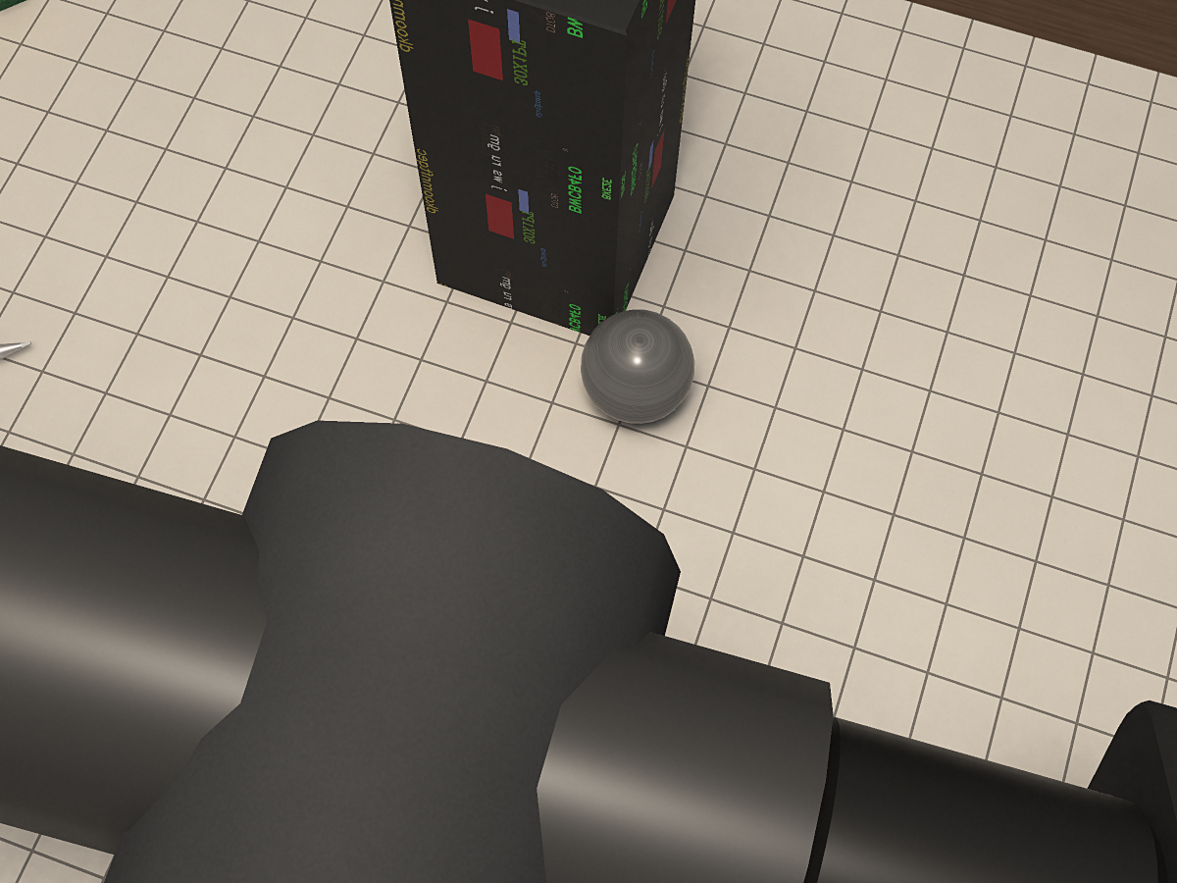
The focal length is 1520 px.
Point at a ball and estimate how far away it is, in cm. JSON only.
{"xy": [638, 366], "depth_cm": 51.0}
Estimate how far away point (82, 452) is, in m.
0.54
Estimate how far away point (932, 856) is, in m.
0.24
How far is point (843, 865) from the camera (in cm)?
24.3
